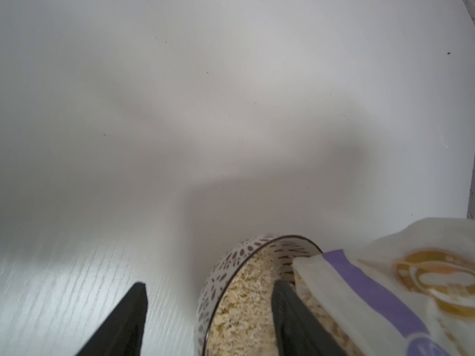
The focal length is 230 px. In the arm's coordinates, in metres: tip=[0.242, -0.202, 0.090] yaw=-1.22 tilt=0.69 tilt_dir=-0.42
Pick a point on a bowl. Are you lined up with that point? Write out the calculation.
Bowl: at (227, 269)
Going straight down, the gripper lands at: (159, 234)
Offset right in the image ≈ 0.027 m
Offset up in the image ≈ -0.012 m
Image right, in the arm's axes = (cos(yaw), sin(yaw)) = (cos(-1.22), sin(-1.22)) = (0.344, -0.939)
Image up, in the arm's axes = (-sin(yaw), cos(yaw)) = (0.939, 0.344)
Move = offset right · image right + offset up · image up = 0.027 · (0.344, -0.939) + (-0.012) · (0.939, 0.344) = (-0.002, -0.029) m
New position = tip + move = (0.242, -0.202) + (-0.002, -0.029) = (0.240, -0.231) m
Length of the move = √((-0.002)² + (-0.029)²) = 0.029 m
Lined up (within 0.02 m)? 0.029 ≥ 0.02, so no
